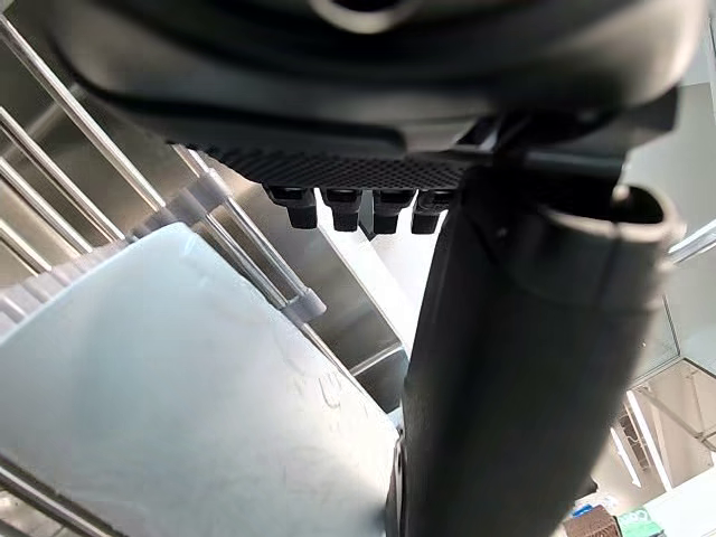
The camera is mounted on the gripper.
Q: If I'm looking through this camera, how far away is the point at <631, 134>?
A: ~0.05 meters
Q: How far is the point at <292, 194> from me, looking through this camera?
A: ~0.12 meters
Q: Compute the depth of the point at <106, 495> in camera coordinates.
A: ~0.06 meters
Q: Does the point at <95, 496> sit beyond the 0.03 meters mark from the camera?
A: yes
